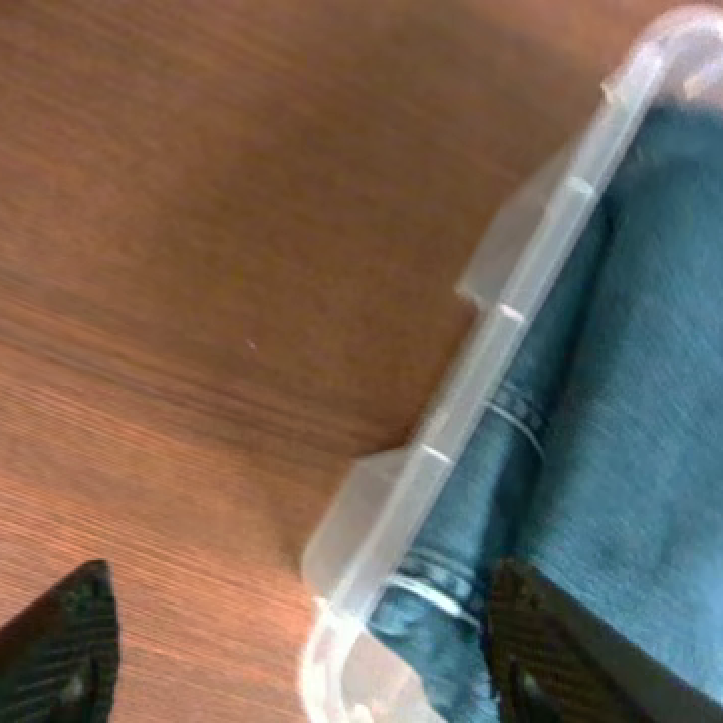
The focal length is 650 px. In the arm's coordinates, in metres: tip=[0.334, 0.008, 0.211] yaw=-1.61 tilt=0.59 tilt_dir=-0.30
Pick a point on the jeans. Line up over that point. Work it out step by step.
Jeans: pixel (697, 388)
Going straight down, the gripper lands at: (225, 485)
Offset right in the image ≈ 0.170 m
Offset up in the image ≈ 0.044 m
Image right, in the arm's axes = (cos(yaw), sin(yaw)) = (cos(-1.61), sin(-1.61)) = (-0.039, -0.999)
Image up, in the arm's axes = (-sin(yaw), cos(yaw)) = (0.999, -0.039)
Move = offset right × image right + offset up × image up = 0.170 × (-0.039, -0.999) + 0.044 × (0.999, -0.039) = (0.037, -0.172) m
Goal = tip + move = (0.334, 0.008) + (0.037, -0.172) = (0.371, -0.164) m
Length of the move = √(0.037² + (-0.172)²) = 0.176 m
Already lined up (within 0.02 m)? 0.176 ≥ 0.02, so no
